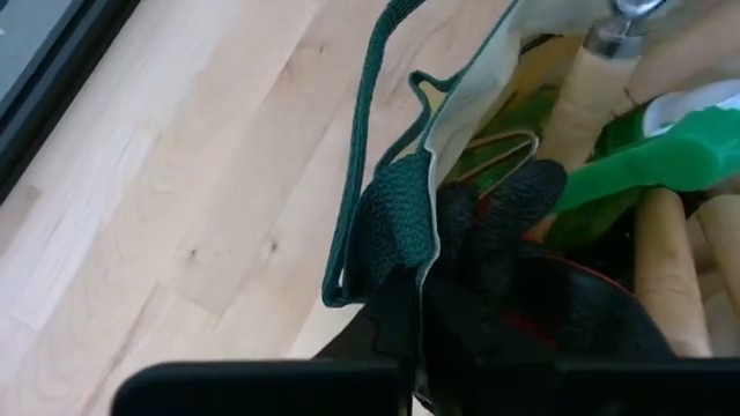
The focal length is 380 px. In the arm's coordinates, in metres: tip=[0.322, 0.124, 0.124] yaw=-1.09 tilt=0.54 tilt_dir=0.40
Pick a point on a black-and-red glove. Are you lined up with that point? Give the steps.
Black-and-red glove: at (515, 214)
Spot straight below the gripper: (381, 280)
Gap right in the picture ≈ 0.031 m
Gap up in the picture ≈ 0.018 m
Picture right, in the arm's axes = (cos(yaw), sin(yaw)) = (cos(-1.09), sin(-1.09)) = (0.462, -0.887)
Picture up, in the arm's axes = (-sin(yaw), cos(yaw)) = (0.887, 0.462)
Move = gap right * picture right + gap up * picture up = 0.031 * (0.462, -0.887) + 0.018 * (0.887, 0.462) = (0.030, -0.019) m
Goal = tip + move = (0.322, 0.124) + (0.030, -0.019) = (0.352, 0.105) m
Distance to move = sqrt(0.030^2 + (-0.019)^2) = 0.036 m
Lined up (within 0.02 m)? 0.036 >= 0.02, so no
